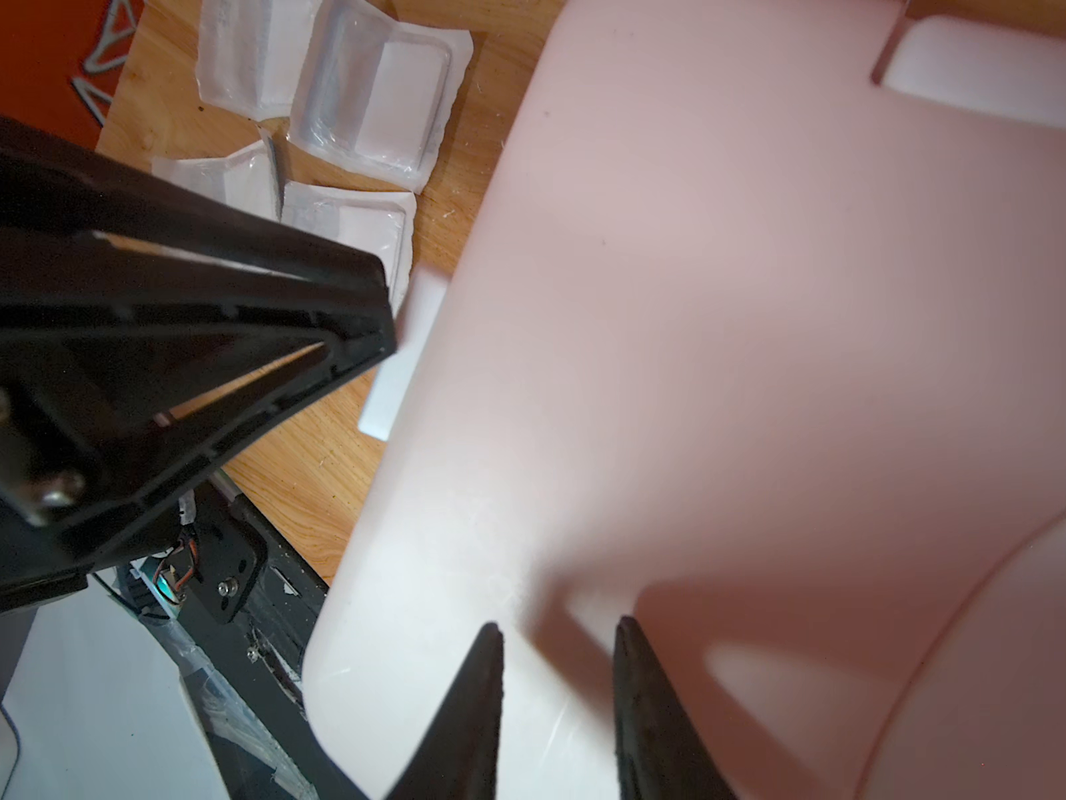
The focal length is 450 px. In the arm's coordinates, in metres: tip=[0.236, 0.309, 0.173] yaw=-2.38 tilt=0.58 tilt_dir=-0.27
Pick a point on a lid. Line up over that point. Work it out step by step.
Lid: at (765, 311)
Spot straight below the gripper: (570, 636)
Error right in the picture ≈ 0.039 m
Error up in the picture ≈ 0.066 m
Picture right, in the arm's axes = (cos(yaw), sin(yaw)) = (cos(-2.38), sin(-2.38)) = (-0.724, -0.690)
Picture up, in the arm's axes = (-sin(yaw), cos(yaw)) = (0.690, -0.724)
Move = error right * picture right + error up * picture up = 0.039 * (-0.724, -0.690) + 0.066 * (0.690, -0.724) = (0.017, -0.075) m
New position = tip + move = (0.236, 0.309) + (0.017, -0.075) = (0.253, 0.234) m
Distance to move = sqrt(0.017^2 + (-0.075)^2) = 0.077 m
Lined up before moving (within 0.02 m)? 0.077 >= 0.02, so no
